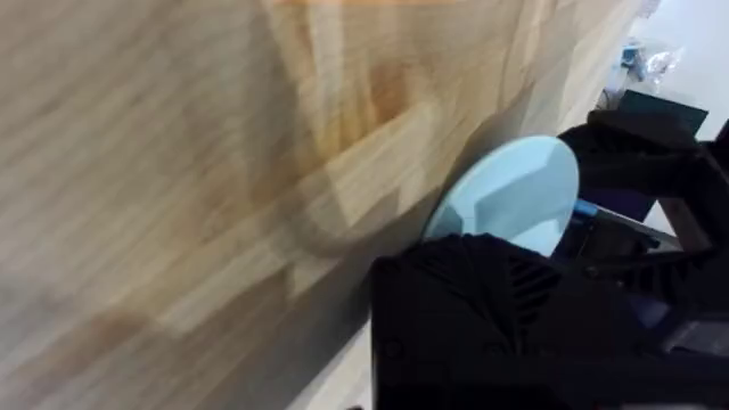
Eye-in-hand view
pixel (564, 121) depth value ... 50.6 cm
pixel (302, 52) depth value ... 7.7 cm
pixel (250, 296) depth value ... 9.6 cm
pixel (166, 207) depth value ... 6.6 cm
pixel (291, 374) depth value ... 13.4 cm
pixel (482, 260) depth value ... 16.0 cm
